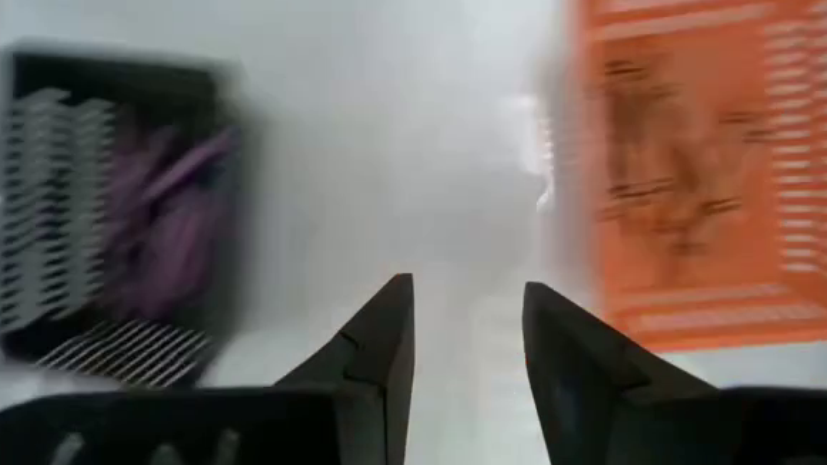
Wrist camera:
Q: Move the jaws to point at the black basket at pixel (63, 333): how far each way, in centimetres?
A: 20.5 left, 8.6 down
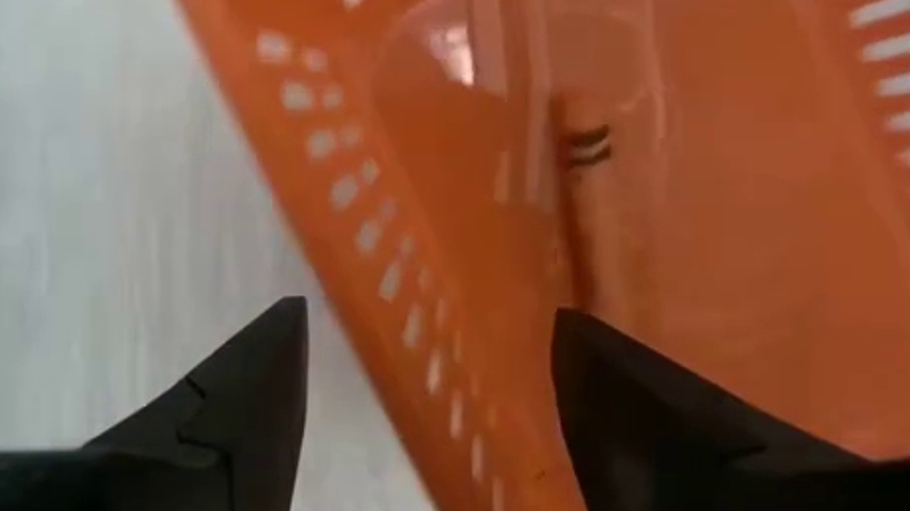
Q: Move the jaws to point at the orange basket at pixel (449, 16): how far each way, in centimetres?
A: 0.4 right, 5.1 up
